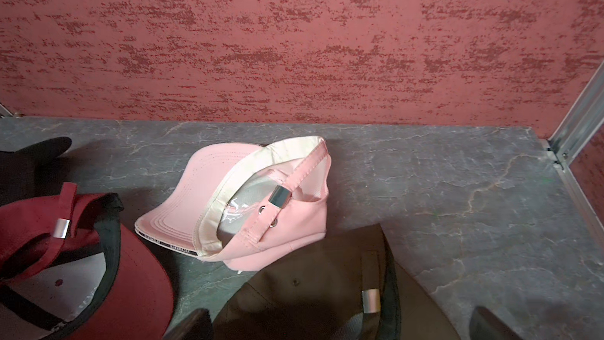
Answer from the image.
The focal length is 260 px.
Question: To approach the silver buckle at 62,223 from the side away from the brown cap at 333,336, do I come in from the left or right, in the camera view?
[a] right [b] left
Answer: [b]

Question: If a vertical line is drawn on the image halfway between the brown cap at 333,336 and the silver buckle at 62,223, is the silver buckle at 62,223 to its right or left?
[a] left [b] right
Answer: [a]

Question: If a flash went off at the camera, which object would its light reach last, the pink cap at 243,193 or the brown cap at 333,336?
[a] the pink cap [b] the brown cap
Answer: [a]

Question: If someone denied that the brown cap at 333,336 is nearer the camera than the pink cap at 243,193, would they be wrong or right?
[a] wrong [b] right
Answer: [a]

Question: Viewing this photo on a small screen that starts at the top and scrolls down, which of the pink cap at 243,193 or the brown cap at 333,336 comes into view first?
[a] the brown cap [b] the pink cap
Answer: [b]

